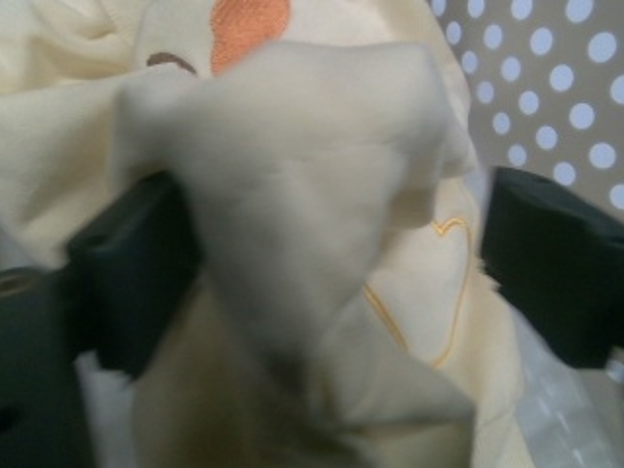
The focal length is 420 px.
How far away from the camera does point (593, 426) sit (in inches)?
6.75

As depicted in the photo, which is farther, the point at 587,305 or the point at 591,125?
the point at 591,125

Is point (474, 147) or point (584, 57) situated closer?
point (584, 57)

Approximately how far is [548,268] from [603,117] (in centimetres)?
8.0

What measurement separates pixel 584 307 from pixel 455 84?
13.4 cm

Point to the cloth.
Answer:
[305,225]

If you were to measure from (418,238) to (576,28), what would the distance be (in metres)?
0.084

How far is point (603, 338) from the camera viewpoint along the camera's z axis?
0.078m

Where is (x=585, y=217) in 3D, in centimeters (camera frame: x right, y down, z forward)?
(5.1, -0.3, 7.9)

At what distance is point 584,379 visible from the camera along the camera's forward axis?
0.566ft

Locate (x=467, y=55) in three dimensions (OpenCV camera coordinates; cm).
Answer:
(6.5, -7.5, 17.8)

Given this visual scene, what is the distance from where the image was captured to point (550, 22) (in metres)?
0.141

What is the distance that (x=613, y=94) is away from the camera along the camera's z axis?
0.428 ft

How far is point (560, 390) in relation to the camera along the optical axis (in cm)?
17.3

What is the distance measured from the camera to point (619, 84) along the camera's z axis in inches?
5.05

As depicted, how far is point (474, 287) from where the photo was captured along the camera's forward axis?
0.513 feet

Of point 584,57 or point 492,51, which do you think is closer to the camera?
point 584,57

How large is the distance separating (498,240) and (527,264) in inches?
0.40
